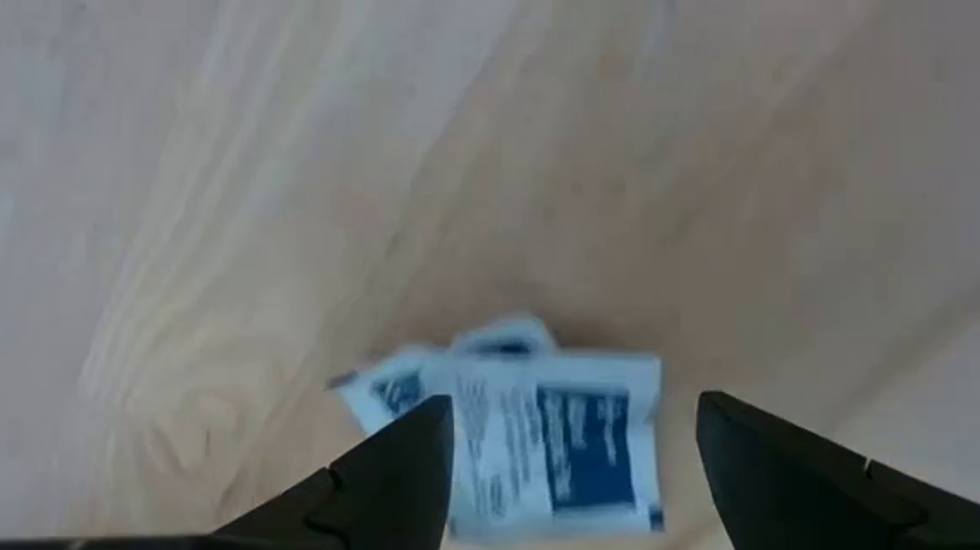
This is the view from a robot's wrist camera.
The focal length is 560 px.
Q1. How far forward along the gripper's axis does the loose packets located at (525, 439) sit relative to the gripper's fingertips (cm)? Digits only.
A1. 0.6

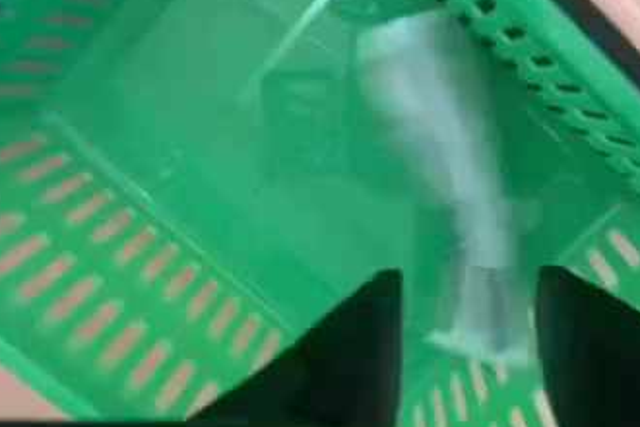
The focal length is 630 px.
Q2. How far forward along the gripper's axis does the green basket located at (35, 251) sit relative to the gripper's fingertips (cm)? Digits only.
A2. 2.3

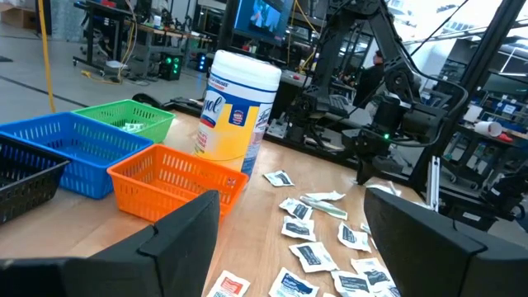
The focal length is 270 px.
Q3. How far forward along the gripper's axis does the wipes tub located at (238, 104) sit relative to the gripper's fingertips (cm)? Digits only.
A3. 27.4

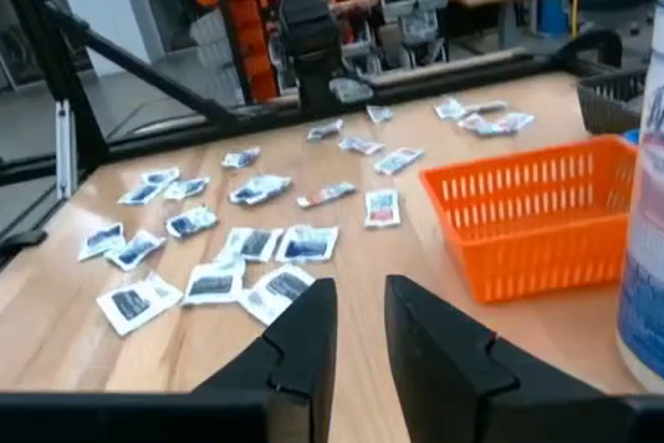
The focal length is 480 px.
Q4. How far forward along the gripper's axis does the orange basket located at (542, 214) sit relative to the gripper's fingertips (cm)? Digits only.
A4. 25.7

